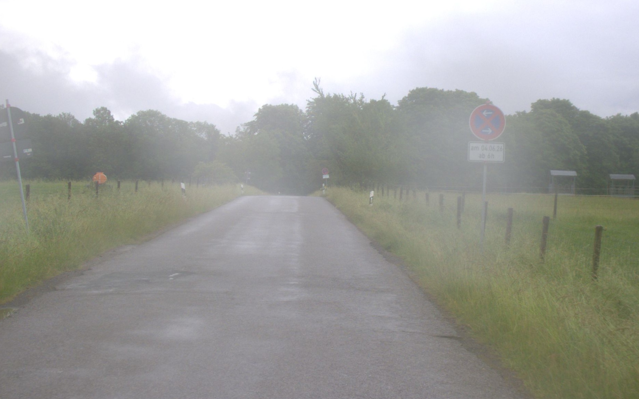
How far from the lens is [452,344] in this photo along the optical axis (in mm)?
11502

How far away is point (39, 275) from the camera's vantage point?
1637 centimetres

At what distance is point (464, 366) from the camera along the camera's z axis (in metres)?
10.1

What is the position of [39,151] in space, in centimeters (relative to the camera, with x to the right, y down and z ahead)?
(-502, -85, 2121)

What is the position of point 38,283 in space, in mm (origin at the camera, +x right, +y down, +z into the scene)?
(-3775, 1127, 15901)

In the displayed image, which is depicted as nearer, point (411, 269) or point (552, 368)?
point (552, 368)

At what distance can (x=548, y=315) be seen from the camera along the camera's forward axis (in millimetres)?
10443

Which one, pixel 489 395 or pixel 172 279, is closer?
pixel 489 395

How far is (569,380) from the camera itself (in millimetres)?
9248

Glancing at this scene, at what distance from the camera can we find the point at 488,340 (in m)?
12.2

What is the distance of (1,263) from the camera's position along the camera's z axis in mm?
15319

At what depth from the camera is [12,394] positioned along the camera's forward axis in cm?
834

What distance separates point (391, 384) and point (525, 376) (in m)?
1.59

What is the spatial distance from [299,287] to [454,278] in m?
2.17

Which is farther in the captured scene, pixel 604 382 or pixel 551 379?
pixel 551 379

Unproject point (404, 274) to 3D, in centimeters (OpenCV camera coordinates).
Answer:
(134, 117, 1865)

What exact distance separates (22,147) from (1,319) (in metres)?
7.64

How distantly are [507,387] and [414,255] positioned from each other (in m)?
14.1

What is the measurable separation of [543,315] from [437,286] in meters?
7.47

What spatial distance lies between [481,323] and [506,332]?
118 centimetres

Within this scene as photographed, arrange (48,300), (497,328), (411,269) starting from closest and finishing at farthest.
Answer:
(497,328)
(48,300)
(411,269)

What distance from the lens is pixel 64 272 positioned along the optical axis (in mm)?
17317

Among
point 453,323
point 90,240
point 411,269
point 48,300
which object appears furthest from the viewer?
point 90,240
